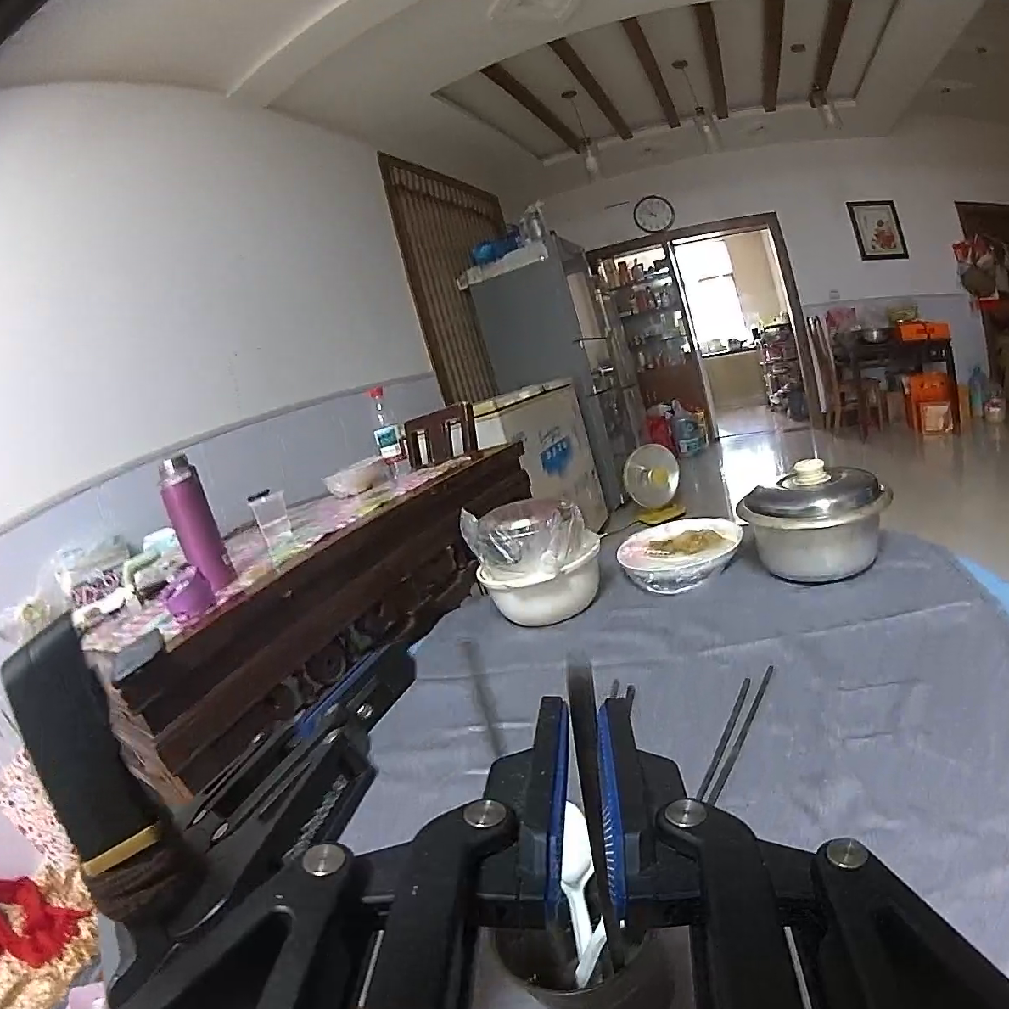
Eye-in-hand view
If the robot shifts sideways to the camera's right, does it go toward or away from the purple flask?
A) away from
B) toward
A
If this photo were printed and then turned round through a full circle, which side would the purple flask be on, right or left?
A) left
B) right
A
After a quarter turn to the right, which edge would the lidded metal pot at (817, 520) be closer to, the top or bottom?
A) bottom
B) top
A
